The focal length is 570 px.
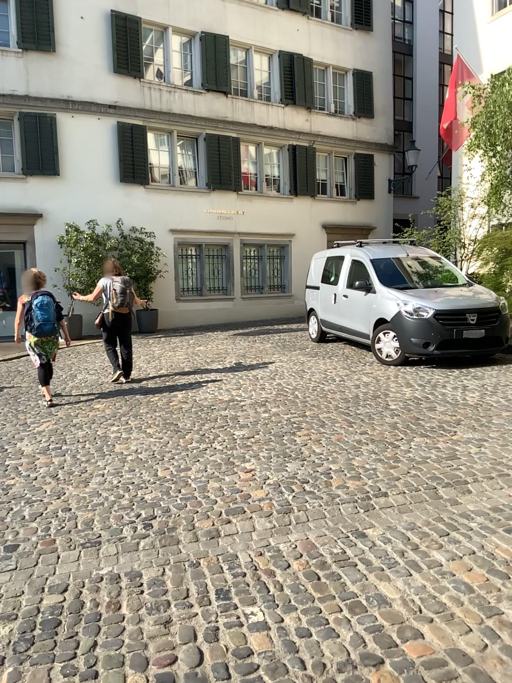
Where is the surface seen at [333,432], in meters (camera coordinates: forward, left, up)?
(4.91, -0.66, -0.80)

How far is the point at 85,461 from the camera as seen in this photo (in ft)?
15.0

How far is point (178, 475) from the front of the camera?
4160 mm

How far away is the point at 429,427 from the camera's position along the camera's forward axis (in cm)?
493

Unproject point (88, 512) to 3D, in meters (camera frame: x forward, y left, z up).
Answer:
(3.63, 1.08, -1.10)

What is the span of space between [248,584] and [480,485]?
72.1 inches

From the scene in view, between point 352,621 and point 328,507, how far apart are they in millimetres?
1153

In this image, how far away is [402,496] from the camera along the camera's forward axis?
3.59 m

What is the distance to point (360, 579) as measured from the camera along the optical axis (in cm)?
266

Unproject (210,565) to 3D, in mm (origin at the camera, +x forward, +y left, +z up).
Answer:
(2881, 235, -1145)

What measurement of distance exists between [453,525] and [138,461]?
2.42 meters

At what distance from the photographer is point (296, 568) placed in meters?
2.79

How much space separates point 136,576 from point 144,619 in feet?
1.26

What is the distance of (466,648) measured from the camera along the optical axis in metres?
2.14

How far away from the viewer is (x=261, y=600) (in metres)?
2.54

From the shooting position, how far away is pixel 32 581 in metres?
2.83
